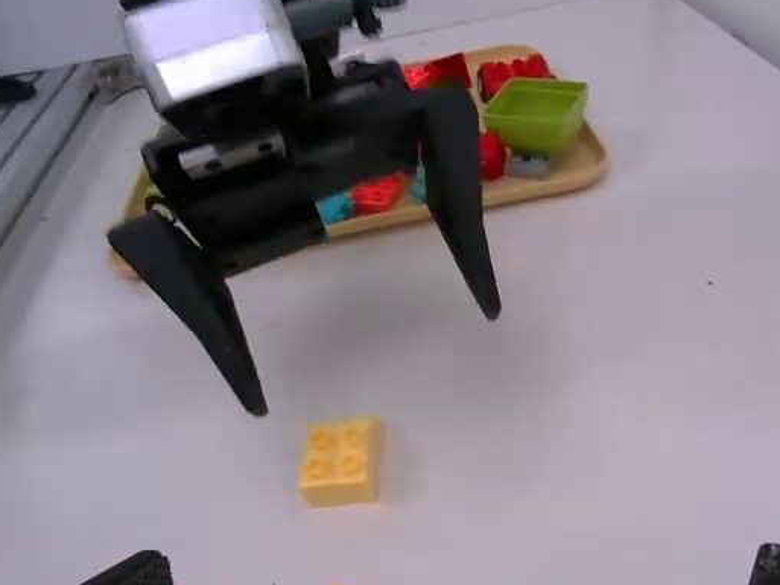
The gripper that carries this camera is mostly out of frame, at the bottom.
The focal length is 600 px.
**Test item: indicate whether the green open box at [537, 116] is located left or right of the gripper.**
right

**side-to-side offset of the loose block from fingertips
In cm, please.**
left by 5.3 cm

**Approach-axis distance from fingertips to the green open box, please. In cm, please.**
42.5 cm

**How far does the arm still need to advance before the fingertips are even with the loose block (cm)?**
15.6 cm

**In the tool frame, where vertically is the green open box compared with the gripper's line of pointing (cm)?**
up by 4.4 cm

